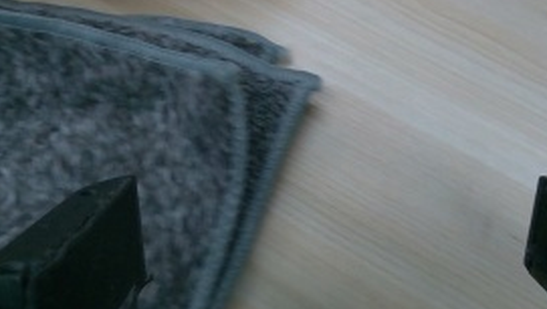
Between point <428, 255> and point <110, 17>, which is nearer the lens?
point <428, 255>
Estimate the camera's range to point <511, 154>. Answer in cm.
15 cm
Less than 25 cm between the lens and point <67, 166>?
yes
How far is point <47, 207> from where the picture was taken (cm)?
16 cm
